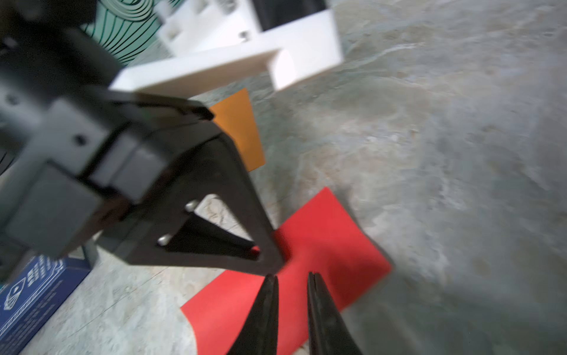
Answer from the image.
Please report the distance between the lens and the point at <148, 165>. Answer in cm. About 6.5 cm.
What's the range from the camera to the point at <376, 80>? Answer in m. It's 0.177 m away.
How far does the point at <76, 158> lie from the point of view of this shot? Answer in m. Its depth is about 0.060 m.
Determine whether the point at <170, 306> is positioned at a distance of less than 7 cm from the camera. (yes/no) No
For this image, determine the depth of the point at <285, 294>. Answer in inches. It's 4.7 in away.
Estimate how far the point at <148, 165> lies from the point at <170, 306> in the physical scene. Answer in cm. About 12.7 cm, straight-line.
